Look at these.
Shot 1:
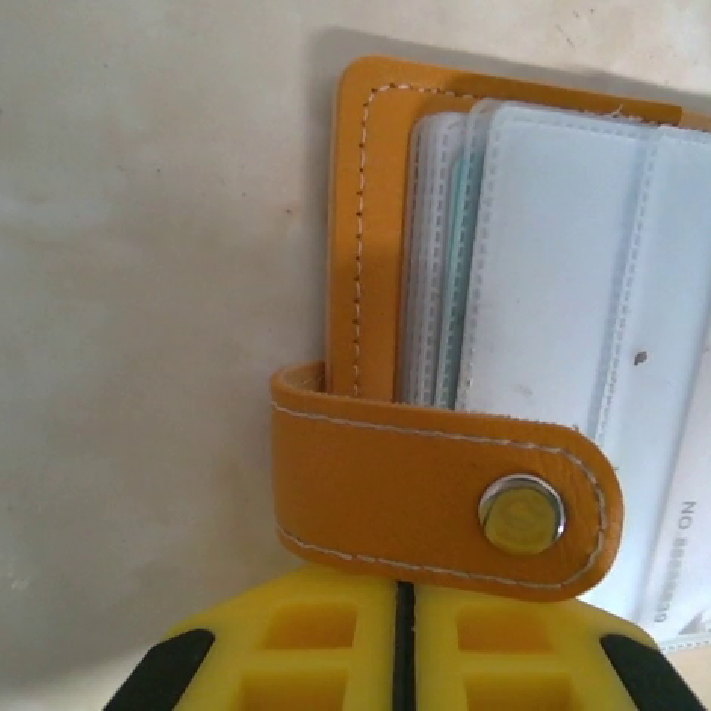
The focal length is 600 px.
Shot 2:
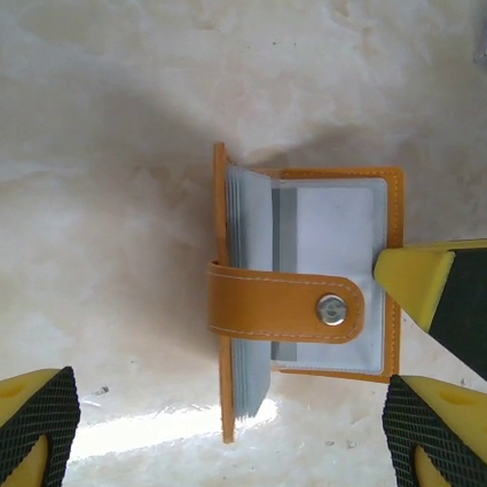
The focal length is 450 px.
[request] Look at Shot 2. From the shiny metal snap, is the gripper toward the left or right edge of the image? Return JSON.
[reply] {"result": "left"}
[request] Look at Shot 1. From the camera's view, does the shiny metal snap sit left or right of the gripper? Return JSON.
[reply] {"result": "right"}
